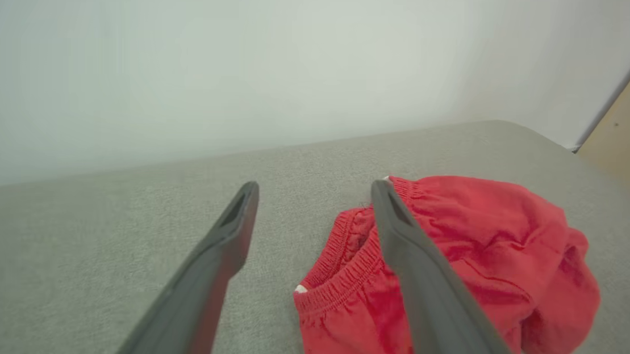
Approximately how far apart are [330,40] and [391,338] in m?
0.490

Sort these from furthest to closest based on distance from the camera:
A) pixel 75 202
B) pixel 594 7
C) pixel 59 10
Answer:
1. pixel 594 7
2. pixel 59 10
3. pixel 75 202

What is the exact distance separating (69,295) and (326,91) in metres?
0.498

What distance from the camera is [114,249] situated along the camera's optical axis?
0.244 meters

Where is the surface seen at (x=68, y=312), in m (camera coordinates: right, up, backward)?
(-0.188, -0.103, -0.197)

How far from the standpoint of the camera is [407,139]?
0.483 m

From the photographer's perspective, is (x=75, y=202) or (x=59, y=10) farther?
(x=59, y=10)

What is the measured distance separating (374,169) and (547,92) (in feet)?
2.578

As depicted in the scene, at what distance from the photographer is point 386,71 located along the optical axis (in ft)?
1.925

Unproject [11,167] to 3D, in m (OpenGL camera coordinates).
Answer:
(-0.500, 0.017, -0.424)

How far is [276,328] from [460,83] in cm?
69.9

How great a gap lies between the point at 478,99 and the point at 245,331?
30.90 inches

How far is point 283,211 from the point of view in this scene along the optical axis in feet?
0.994

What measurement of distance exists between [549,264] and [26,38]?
0.624 metres

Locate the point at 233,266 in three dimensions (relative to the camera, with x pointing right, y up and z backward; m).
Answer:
(-0.025, -0.028, -0.084)

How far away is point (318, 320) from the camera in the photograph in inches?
7.06

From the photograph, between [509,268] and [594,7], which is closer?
[509,268]

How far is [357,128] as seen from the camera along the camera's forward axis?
2.120 feet

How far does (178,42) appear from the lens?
1.389 feet

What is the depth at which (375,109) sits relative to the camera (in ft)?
2.079

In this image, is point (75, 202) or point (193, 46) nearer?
point (75, 202)

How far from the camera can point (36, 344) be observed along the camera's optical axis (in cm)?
17.7

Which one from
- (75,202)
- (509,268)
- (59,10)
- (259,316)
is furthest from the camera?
(59,10)
